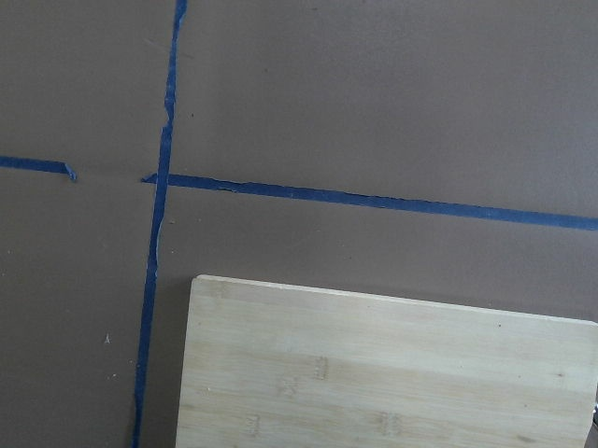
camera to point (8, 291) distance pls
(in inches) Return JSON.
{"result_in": 15.6}

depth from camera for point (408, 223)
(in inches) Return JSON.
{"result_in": 14.4}

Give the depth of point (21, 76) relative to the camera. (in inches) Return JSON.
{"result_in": 15.4}

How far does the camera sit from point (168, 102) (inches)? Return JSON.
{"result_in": 15.0}

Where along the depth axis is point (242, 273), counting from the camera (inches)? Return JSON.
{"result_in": 14.9}

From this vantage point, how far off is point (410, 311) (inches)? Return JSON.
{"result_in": 13.9}

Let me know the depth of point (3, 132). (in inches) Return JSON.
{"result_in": 15.5}

